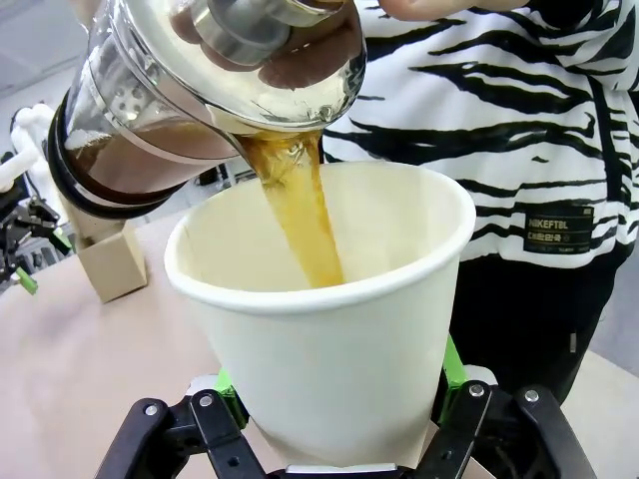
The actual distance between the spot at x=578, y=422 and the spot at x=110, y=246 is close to 137cm.
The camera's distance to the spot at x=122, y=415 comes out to 29cm.
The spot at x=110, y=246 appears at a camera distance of 48cm.
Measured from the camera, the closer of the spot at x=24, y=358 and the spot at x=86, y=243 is the spot at x=24, y=358.
